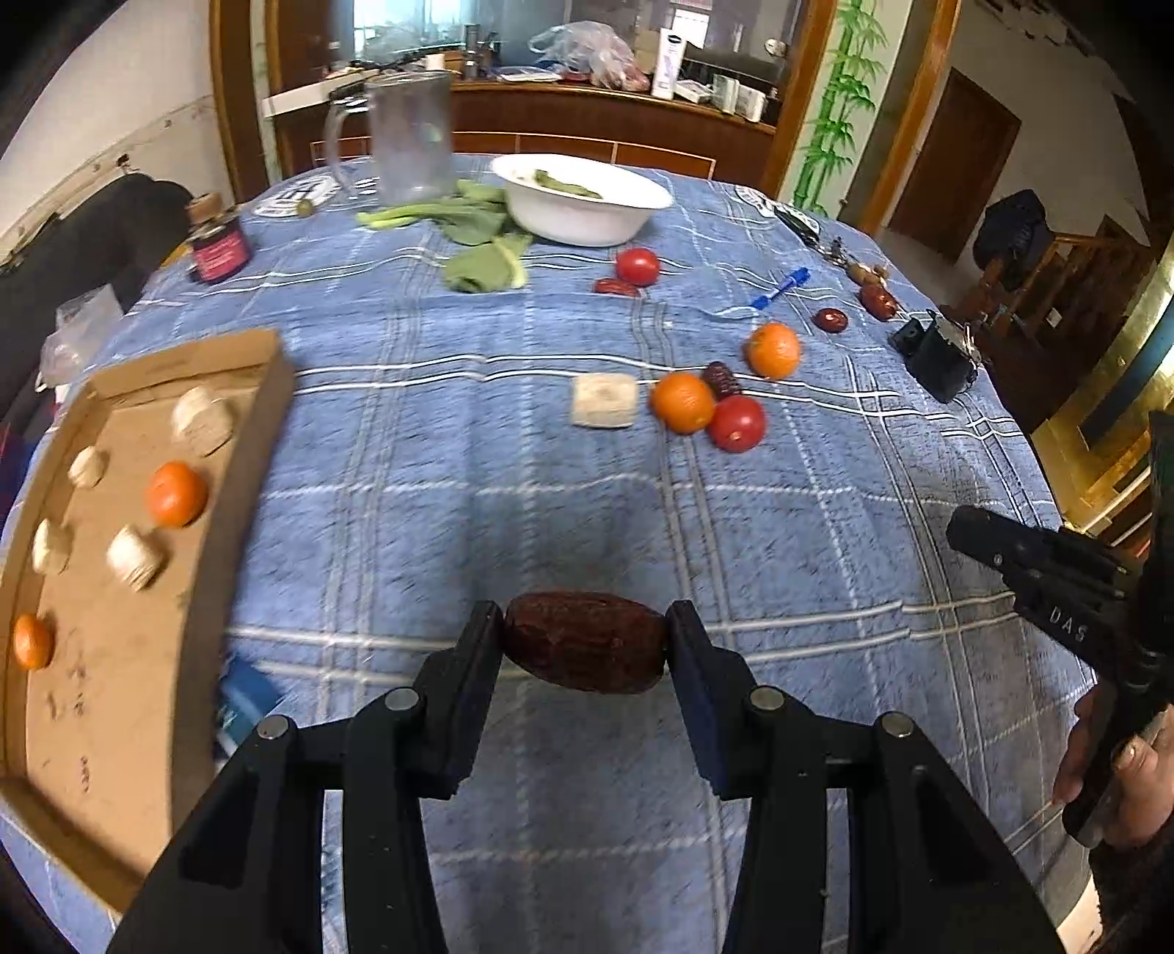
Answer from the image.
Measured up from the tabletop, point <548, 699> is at 0.000 m.
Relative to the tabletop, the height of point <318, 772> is 0.087 m.
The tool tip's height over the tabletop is 0.042 m.
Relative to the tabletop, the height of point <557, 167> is 0.043 m.
